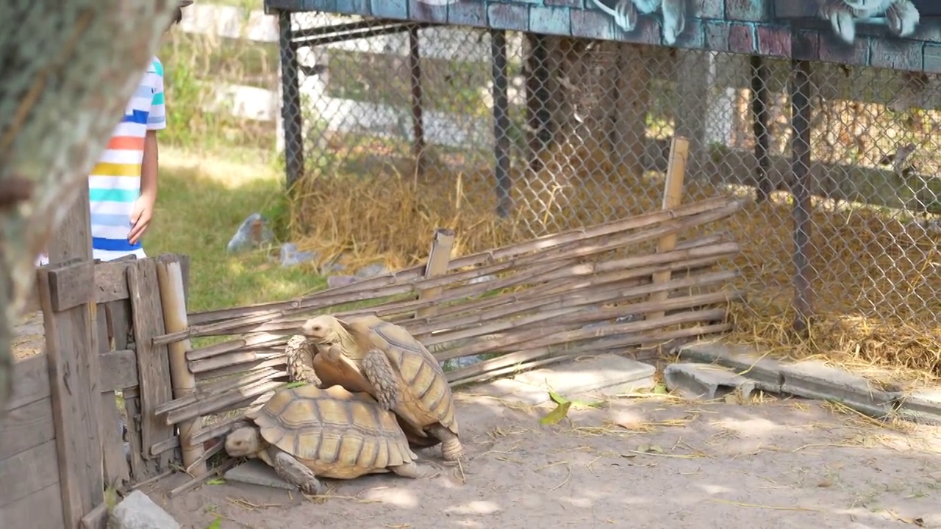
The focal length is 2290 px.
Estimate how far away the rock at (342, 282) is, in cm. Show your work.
Edges: (326, 283), (358, 278)
Physical size ≈ 20.8 cm
Apparent size = √((358 − 326)² + (283 − 278)²) = 32 px
Depth = focal length × physical size ÷ apparent size = 2290 × 20.8 ÷ 32 = 1488.5 cm
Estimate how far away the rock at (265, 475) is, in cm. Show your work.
Edges: (223, 476), (297, 488)
Physical size ≈ 30.8 cm
Apparent size = √((297 − 223)² + (488 − 476)²) = 75 px
Depth = focal length × physical size ÷ apparent size = 2290 × 30.8 ÷ 75 = 940.4 cm
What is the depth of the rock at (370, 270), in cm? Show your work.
Edges: (354, 275), (387, 267)
Physical size ≈ 23.1 cm
Apparent size = √((387 − 354)² + (275 − 267)²) = 34 px
Depth = focal length × physical size ÷ apparent size = 2290 × 23.1 ÷ 34 = 1555.9 cm
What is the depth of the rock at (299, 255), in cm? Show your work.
Edges: (280, 254), (316, 254)
Physical size ≈ 26.1 cm
Apparent size = 316 − 280 = 36 px
Depth = focal length × physical size ÷ apparent size = 2290 × 26.1 ÷ 36 = 1660.2 cm
